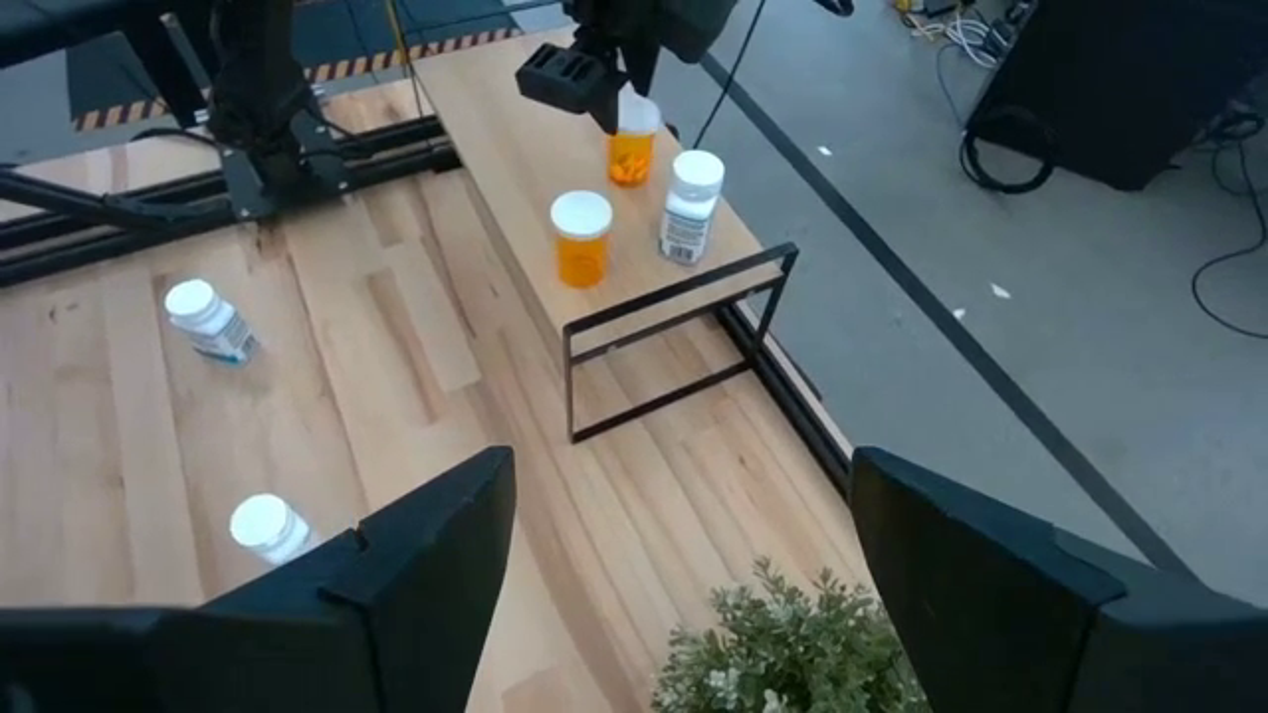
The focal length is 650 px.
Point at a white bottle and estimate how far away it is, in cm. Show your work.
Position in the image: (694, 199)
Opposite edges: (676, 259), (703, 152)
Span in pixels = sqrt((703 - 676)^2 + (259 - 152)^2) = 110 px
Actual span: about 8.7 cm
Distance from the camera = focal length * actual span / span in pixels = 650 * 8.7 / 110 = 51.4 cm
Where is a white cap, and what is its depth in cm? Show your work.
Position in the image: (579, 208)
Opposite edges: (551, 214), (611, 214)
Span in pixels = 611 - 551 = 60 px
Actual span: about 4.4 cm
Distance from the camera = focal length * actual span / span in pixels = 650 * 4.4 / 60 = 47.7 cm
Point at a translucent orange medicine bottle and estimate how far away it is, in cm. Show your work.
Position in the image: (631, 141)
Opposite edges: (623, 184), (642, 97)
Span in pixels = sqrt((642 - 623)^2 + (184 - 97)^2) = 89 px
Actual span: about 7.6 cm
Distance from the camera = focal length * actual span / span in pixels = 650 * 7.6 / 89 = 55.5 cm
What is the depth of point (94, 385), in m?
0.60
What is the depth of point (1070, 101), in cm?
201.6
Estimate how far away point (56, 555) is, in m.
0.52
